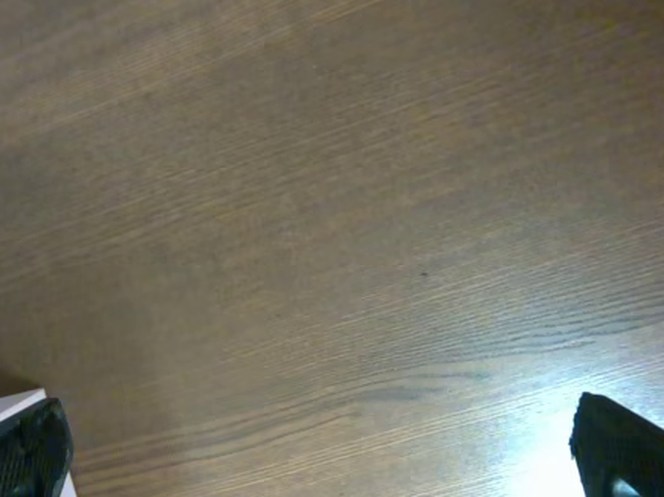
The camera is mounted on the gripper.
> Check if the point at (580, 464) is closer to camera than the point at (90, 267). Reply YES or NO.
YES
